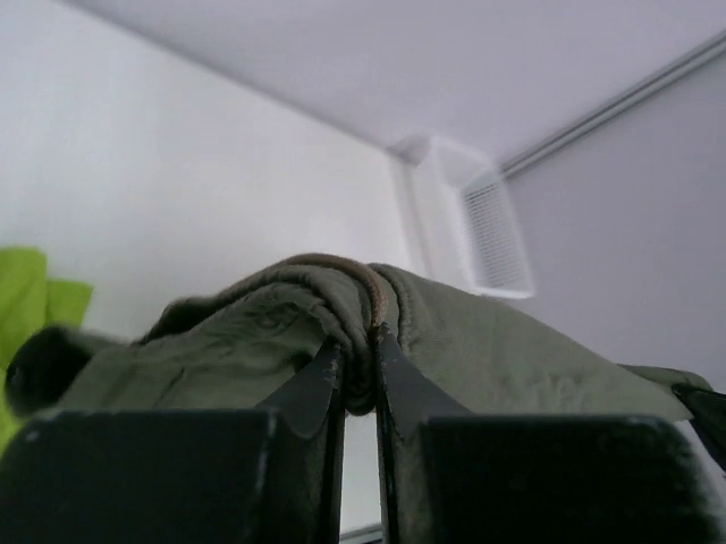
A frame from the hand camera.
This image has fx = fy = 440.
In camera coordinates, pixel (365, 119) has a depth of 86.5 cm.
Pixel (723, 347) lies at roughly 70.7 cm from the camera.
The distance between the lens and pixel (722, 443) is 38.7 cm.
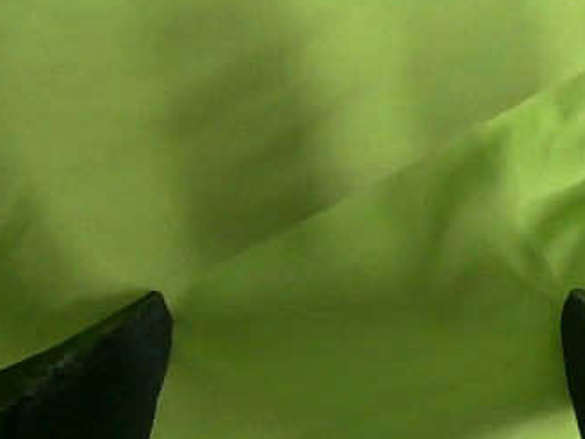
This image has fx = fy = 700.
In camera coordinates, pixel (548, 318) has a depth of 15.3 cm.
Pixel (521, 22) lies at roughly 13.3 cm from the camera.
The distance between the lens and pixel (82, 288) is 13.6 cm.
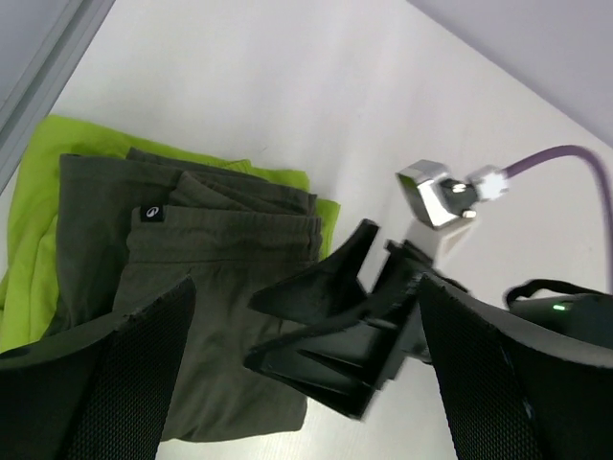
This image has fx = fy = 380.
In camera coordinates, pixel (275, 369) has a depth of 22.0 cm.
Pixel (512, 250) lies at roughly 57.9 cm from the camera.
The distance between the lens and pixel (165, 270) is 31.2 cm.
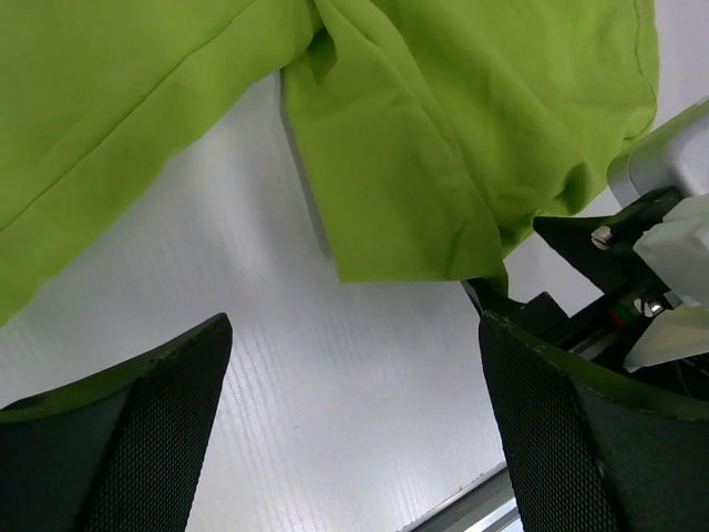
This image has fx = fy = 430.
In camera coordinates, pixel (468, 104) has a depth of 23.0 cm.
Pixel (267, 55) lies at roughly 20.7 cm from the camera.
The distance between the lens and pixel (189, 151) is 20.5 cm.
